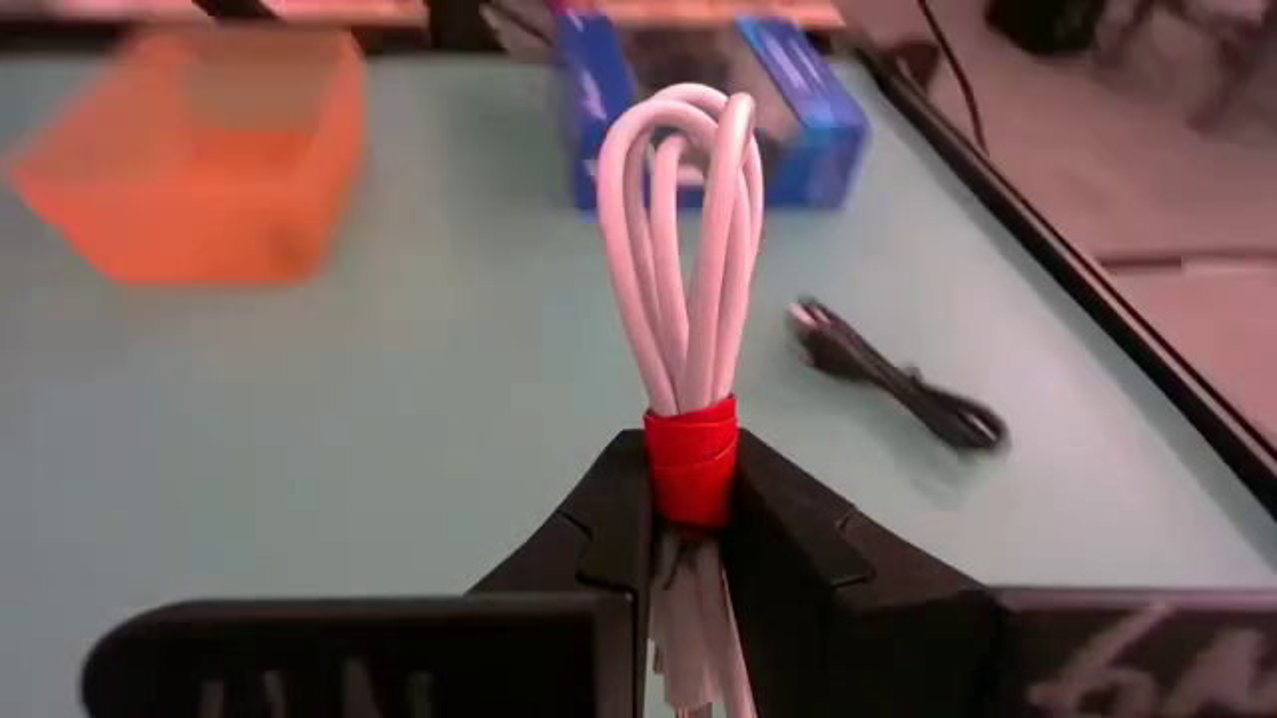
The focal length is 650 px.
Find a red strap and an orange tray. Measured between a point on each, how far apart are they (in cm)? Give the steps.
Red strap: at (689, 437), depth ≈ 8.7 cm
Orange tray: at (202, 162), depth ≈ 42.9 cm
Gap across the image ≈ 32.8 cm
Depth gap = 42.9 - 8.7 = 34.2 cm
Straight-line distance = √(gap across the image² + depth gap²) = √(32.8² + 34.2²) = 47.4 cm
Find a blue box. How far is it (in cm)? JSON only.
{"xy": [751, 56], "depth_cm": 47.6}
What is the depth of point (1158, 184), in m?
2.064
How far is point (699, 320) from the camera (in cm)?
9.0
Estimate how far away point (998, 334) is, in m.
0.371
